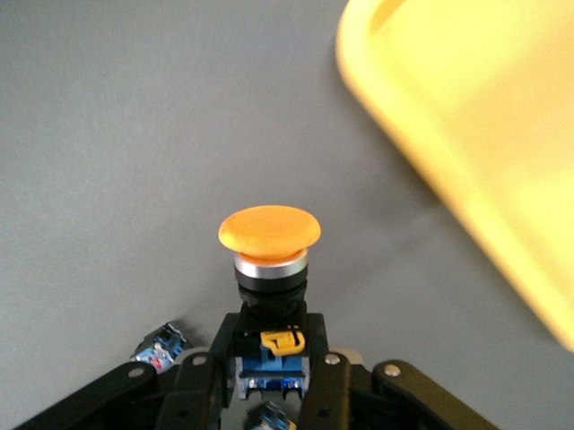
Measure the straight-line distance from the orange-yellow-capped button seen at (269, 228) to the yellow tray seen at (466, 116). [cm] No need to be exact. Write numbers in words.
Seventeen centimetres.
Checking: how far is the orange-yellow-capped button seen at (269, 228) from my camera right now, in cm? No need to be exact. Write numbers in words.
Thirteen centimetres.
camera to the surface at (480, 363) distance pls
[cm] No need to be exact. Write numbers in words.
Thirty-two centimetres.
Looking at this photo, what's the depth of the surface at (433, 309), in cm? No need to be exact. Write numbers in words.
Thirty centimetres.
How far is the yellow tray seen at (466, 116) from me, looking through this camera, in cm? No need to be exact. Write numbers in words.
Twenty-three centimetres.
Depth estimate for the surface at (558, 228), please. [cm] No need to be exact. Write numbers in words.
Twenty-six centimetres.
